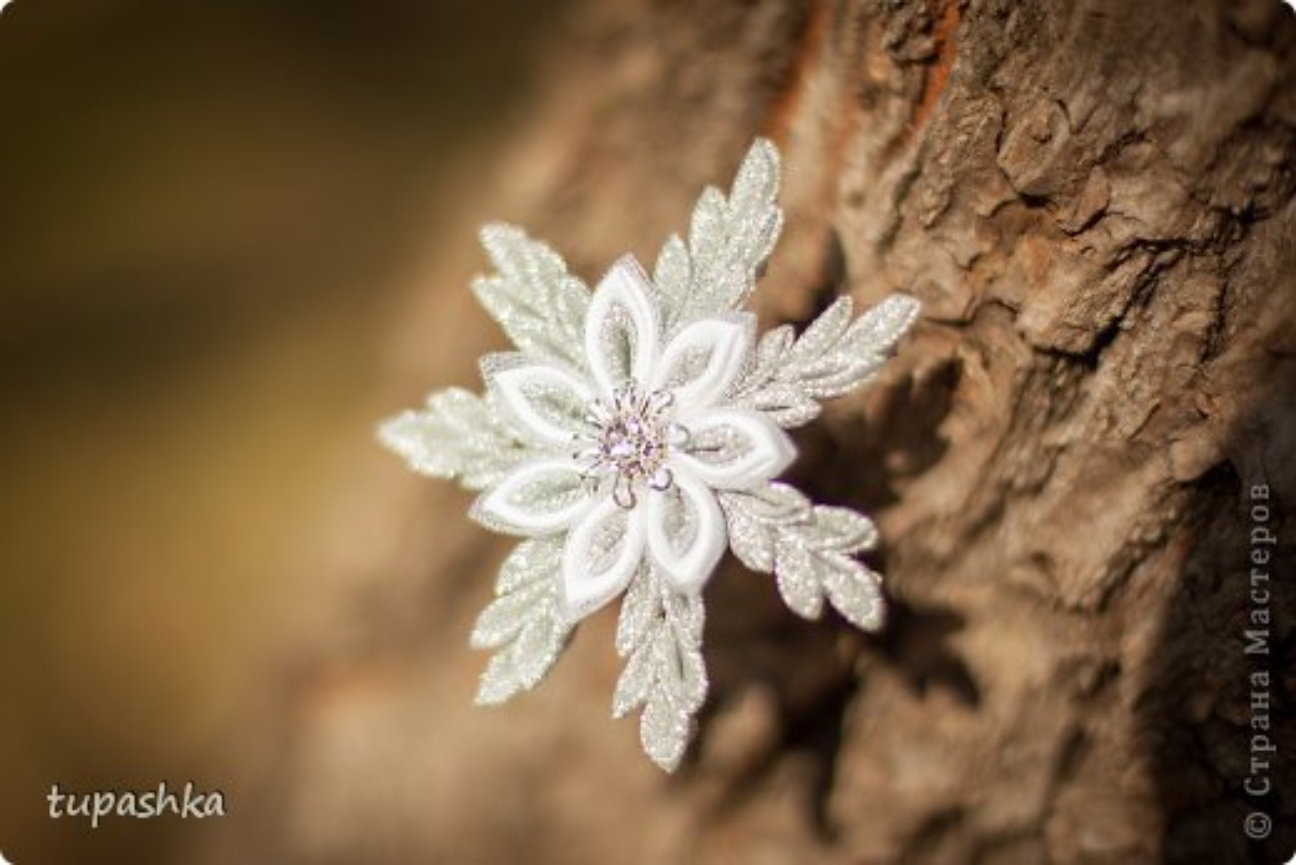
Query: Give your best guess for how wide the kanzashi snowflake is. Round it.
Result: 4 in
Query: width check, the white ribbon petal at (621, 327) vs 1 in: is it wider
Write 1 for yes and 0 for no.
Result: 0
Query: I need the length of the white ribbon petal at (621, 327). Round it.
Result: 1 in
